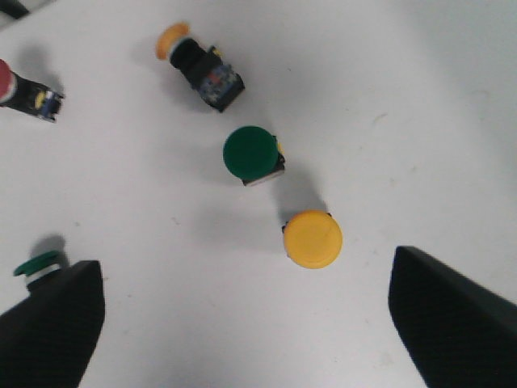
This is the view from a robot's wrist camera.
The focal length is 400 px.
Input: Determine whether the green button @ (252, 154) or the white counter @ (420, 121) is closer to the camera.
Output: the green button
Input: open gripper how much for the green button @ (252, 154) (cm)?
Output: 4.0 cm
Input: How far is it from the green button @ (252, 154) over to the white counter @ (420, 121) (cm)?
Output: 15.7 cm
